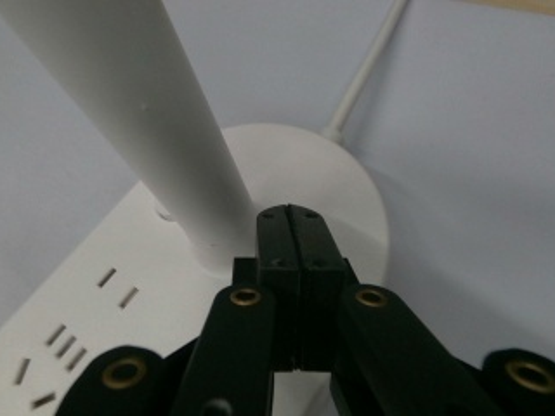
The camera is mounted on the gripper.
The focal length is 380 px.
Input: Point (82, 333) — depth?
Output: 11.7 cm
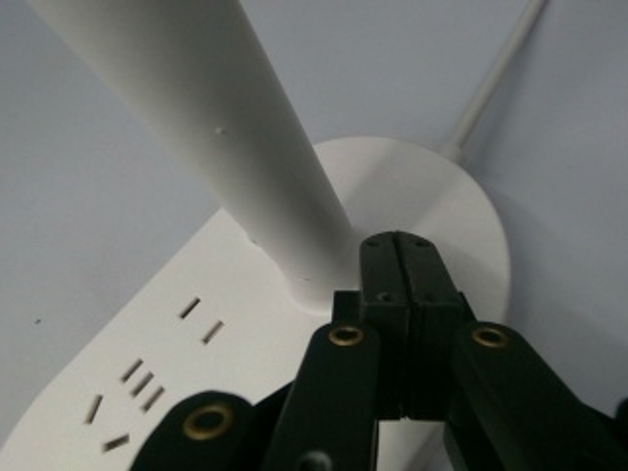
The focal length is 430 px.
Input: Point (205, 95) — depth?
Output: 6.0 cm
